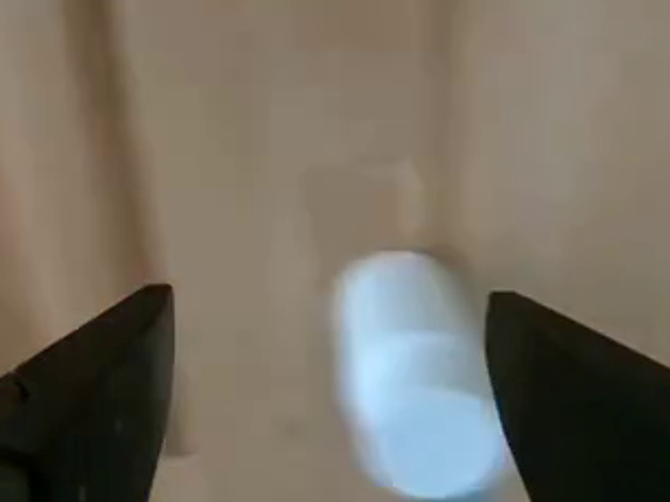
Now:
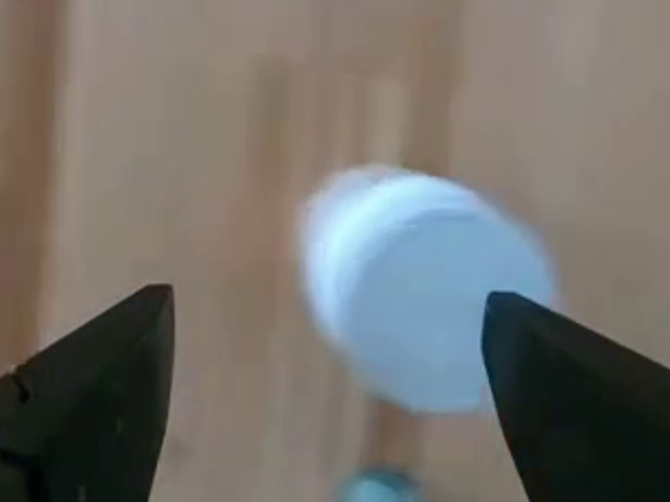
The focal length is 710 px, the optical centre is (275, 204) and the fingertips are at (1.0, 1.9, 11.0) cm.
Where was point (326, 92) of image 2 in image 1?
[353, 192]
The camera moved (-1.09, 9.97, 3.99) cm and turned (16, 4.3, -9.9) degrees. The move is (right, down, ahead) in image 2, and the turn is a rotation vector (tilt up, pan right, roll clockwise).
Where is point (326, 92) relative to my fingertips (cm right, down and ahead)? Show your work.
In image 1: (353, 192)
Lens distortion: small
Without the rotation = (353, 192) rotated by (-16, -4.3, 9.9) degrees = (285, 403)
Disparity in y = 403 − 92 = 311 px
Pixels from centre = 403 − 204 = 199 px
Depth = (focal length × move down − pixels from centre × move ahead) ÷ disparity = (710 × 9.97 − 199 × 3.99) ÷ 311 = (7078.7 − 794.01) ÷ 311 = 6284.69 ÷ 311 = 20.2 cm
Right of the camera = (x − centre x) × depth ÷ focal length = (326 − 275) × 20.2 ÷ 710 = 1.5 cm
Down from the camera = (y − centre y) × depth ÷ focal length = (92 − 204) × 20.2 ÷ 710 = -3.2 cm
Offset = (right, down, depth) − fingertips = (1.5, -3.2, 20.2) − (1.0, 1.9, 11.0) = (0.5, -5.1, 9.2) cm
Would closing now pinch that exact spot? no
